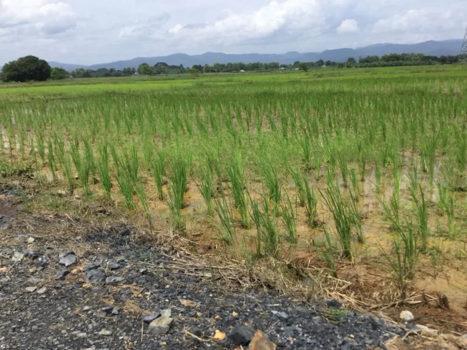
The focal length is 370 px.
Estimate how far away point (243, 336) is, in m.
1.73
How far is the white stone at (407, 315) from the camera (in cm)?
192.1
